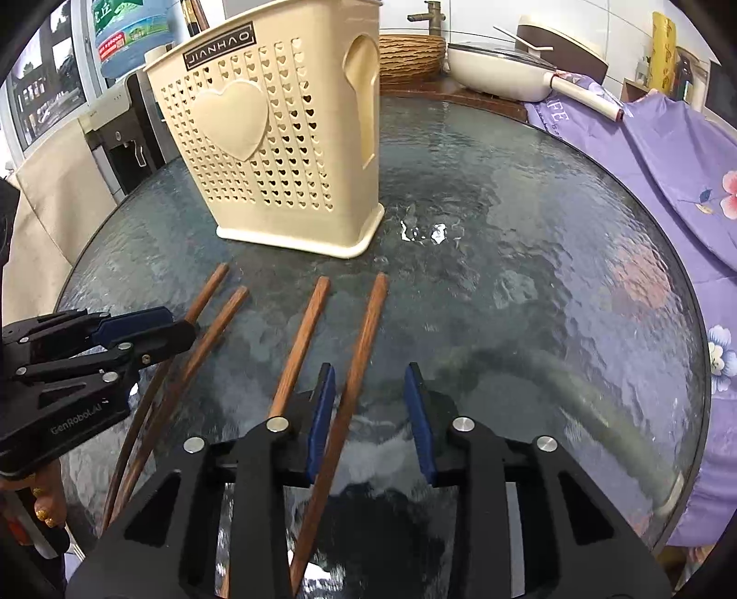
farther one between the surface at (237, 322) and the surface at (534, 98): The surface at (534, 98).
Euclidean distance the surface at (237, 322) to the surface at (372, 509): 13 cm.
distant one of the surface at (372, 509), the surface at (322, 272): The surface at (322, 272).
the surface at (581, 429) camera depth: 10 cm.
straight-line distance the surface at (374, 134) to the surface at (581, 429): 20 cm.
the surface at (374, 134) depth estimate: 15 cm.
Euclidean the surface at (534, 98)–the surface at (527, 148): 34 cm.
